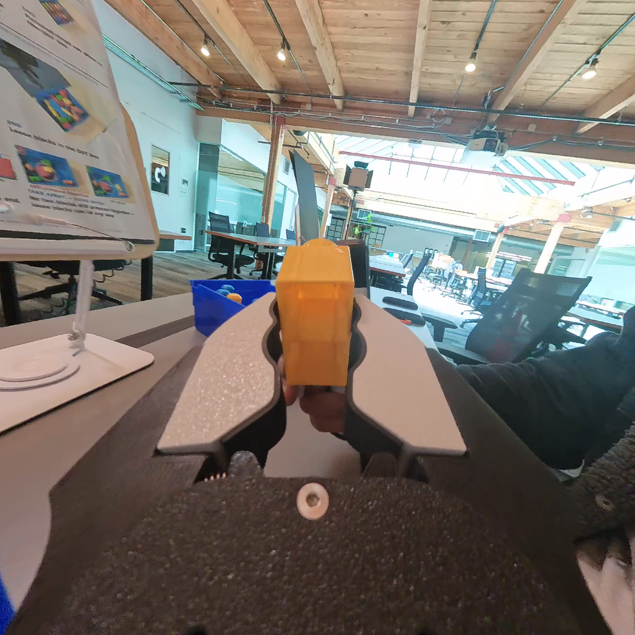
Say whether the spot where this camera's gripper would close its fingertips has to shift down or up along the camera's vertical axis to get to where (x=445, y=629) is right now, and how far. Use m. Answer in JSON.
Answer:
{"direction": "down", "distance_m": 0.052}

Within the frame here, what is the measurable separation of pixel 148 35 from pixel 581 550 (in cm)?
611.8

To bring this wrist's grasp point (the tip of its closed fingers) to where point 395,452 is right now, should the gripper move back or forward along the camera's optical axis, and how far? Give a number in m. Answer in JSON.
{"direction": "back", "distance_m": 0.080}

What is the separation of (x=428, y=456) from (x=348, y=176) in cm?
358.4

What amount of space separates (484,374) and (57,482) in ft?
1.492

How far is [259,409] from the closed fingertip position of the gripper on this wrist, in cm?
8.2

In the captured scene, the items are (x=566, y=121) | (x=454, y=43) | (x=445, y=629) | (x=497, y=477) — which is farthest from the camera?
(x=566, y=121)

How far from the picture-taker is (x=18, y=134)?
0.278 m

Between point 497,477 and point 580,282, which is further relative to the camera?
point 580,282

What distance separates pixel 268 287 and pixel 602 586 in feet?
2.175

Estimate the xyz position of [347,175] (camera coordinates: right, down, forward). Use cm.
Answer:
(36.5, -171.6, 321.1)

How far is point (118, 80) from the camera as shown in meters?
4.080

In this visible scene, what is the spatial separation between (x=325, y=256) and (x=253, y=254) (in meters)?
5.014

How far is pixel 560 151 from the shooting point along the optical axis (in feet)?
13.070

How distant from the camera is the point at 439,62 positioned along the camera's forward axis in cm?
347.3

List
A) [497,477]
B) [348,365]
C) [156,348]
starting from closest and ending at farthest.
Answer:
[497,477] → [348,365] → [156,348]

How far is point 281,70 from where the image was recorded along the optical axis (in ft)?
14.363

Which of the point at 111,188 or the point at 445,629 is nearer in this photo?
the point at 445,629

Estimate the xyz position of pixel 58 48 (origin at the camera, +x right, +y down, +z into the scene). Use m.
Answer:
(-0.309, -0.321, 0.318)

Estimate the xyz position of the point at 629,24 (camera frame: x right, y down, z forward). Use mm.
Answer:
(2982, -2799, 2549)

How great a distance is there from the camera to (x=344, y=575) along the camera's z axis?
0.041 meters

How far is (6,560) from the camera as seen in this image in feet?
0.552

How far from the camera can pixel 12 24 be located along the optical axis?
0.280 meters

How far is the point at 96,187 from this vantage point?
1.135 ft

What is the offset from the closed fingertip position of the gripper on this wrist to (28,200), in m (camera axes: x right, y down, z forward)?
(-0.305, -0.115, 0.138)

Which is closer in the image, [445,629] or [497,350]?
[445,629]

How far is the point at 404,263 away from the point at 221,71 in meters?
4.775
